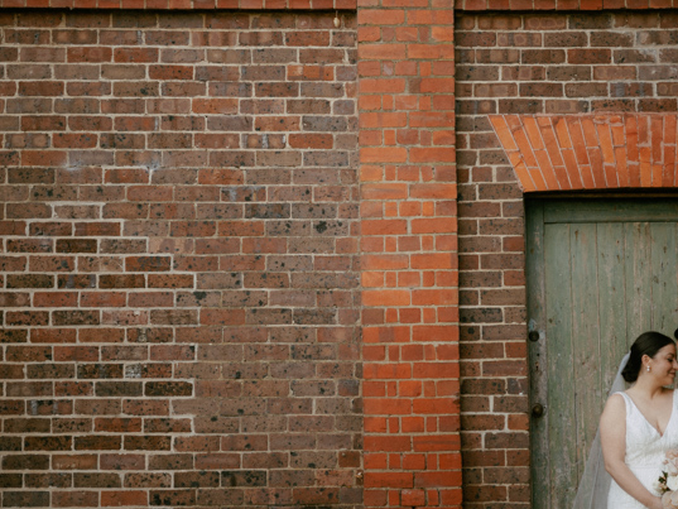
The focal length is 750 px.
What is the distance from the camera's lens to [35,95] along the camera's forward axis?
178 inches

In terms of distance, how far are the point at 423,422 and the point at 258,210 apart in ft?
5.12

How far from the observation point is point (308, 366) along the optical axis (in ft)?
14.5

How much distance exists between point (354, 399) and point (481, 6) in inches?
96.8

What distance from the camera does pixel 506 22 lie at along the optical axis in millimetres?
4440

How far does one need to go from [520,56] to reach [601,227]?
117 centimetres

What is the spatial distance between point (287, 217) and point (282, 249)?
0.62 feet

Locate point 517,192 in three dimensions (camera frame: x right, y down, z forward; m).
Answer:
(1.06, -0.37, 4.39)

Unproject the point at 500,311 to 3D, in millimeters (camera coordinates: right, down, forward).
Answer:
(956, 333, 4383)

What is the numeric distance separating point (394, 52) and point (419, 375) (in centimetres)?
189

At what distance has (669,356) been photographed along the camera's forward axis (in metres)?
4.00

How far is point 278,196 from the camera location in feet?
14.6

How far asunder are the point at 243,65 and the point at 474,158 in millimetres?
1504

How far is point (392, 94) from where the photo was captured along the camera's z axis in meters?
4.33

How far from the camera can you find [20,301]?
14.7 ft

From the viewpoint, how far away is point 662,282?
14.7ft

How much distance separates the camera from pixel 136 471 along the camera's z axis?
14.5 feet

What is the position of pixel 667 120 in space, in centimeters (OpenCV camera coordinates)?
(196, -80, 432)
